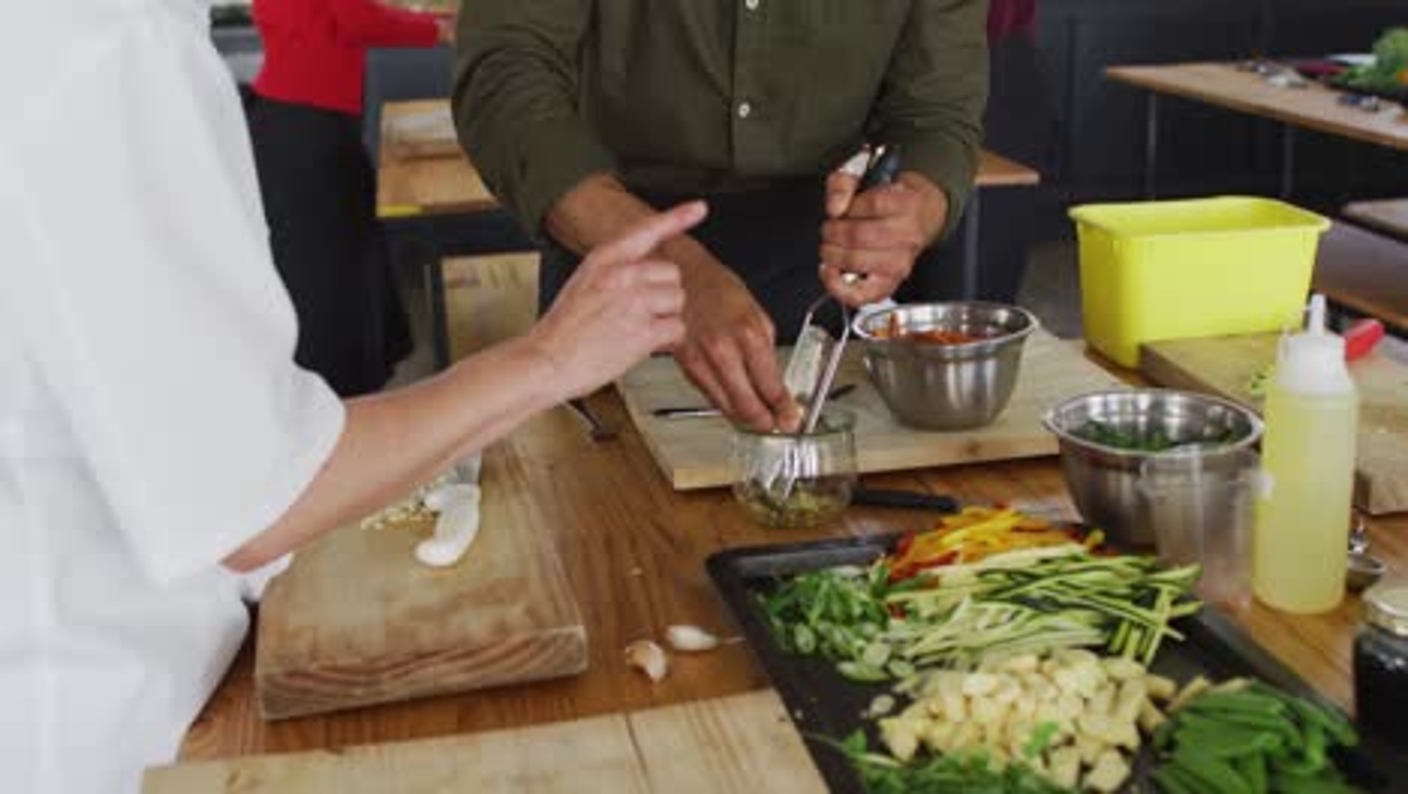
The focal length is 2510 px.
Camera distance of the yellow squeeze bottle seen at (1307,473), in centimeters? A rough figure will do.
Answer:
About 186cm.
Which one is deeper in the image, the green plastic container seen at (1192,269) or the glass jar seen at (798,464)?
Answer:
The green plastic container is deeper.
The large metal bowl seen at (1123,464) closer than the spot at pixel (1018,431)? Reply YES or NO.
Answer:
YES
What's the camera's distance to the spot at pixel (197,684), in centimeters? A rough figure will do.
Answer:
Estimated at 182cm.
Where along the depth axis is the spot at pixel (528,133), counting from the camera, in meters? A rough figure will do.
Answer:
Approximately 2.43m.
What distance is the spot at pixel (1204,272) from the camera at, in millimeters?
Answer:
It's 2456mm away.
